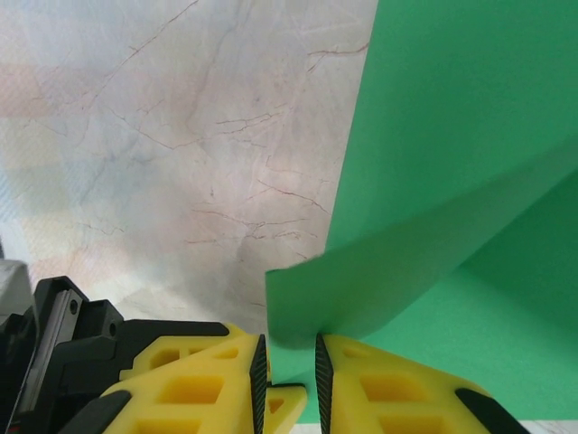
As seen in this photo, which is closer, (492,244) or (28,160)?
(492,244)

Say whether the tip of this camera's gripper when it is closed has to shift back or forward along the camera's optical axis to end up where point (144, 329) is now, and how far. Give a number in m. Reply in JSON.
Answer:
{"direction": "forward", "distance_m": 0.037}

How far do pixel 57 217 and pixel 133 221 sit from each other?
0.13m

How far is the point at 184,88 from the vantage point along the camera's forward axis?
16.0 centimetres

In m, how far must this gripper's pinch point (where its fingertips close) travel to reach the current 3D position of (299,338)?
0.006

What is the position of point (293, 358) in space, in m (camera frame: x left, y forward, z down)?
(-0.003, 0.109, 0.043)

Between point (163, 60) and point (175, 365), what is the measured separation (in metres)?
0.14

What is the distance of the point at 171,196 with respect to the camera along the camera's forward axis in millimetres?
190

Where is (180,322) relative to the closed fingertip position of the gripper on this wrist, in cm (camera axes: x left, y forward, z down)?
(4.2, 4.3, 0.5)

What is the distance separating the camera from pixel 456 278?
10.4 cm

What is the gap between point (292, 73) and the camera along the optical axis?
124mm

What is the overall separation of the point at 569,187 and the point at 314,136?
7.4 centimetres

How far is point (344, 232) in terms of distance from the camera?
0.13 metres

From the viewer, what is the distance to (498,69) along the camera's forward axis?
0.09m

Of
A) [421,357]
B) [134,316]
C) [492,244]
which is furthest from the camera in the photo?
[134,316]

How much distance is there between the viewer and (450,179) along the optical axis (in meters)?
0.10

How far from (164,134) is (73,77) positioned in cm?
9.7

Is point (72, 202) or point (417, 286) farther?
point (72, 202)

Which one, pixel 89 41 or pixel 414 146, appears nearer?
pixel 414 146

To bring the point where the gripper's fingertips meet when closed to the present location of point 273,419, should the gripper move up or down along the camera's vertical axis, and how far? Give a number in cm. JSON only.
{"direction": "down", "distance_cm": 3.4}

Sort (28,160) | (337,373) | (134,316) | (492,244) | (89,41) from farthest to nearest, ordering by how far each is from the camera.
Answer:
(28,160)
(134,316)
(89,41)
(492,244)
(337,373)

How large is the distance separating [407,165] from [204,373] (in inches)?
3.11

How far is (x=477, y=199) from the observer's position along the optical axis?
0.308 feet

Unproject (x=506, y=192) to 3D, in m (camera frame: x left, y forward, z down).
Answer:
(-0.057, 0.090, -0.007)

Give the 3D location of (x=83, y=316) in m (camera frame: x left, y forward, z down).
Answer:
(0.087, 0.152, 0.042)

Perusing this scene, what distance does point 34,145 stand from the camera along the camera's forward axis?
0.29m

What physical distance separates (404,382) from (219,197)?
11.9cm
